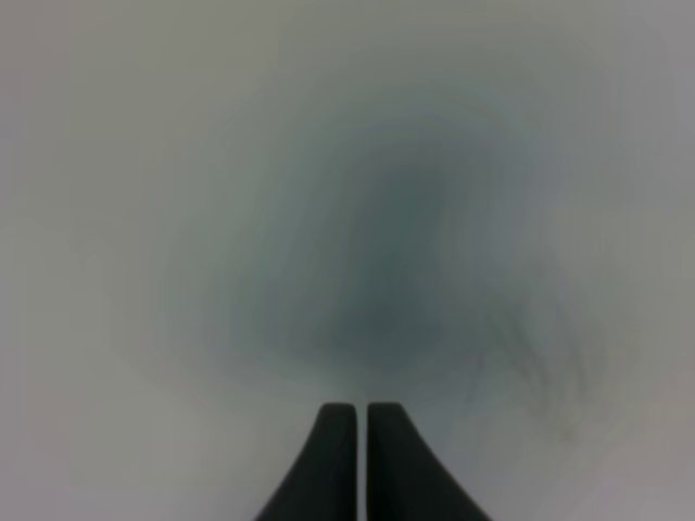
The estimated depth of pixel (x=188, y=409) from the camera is 0.289 metres.
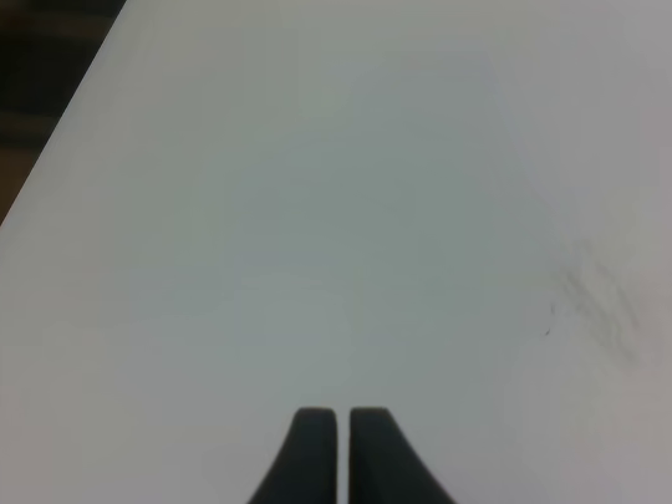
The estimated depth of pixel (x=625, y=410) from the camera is 0.374 metres.
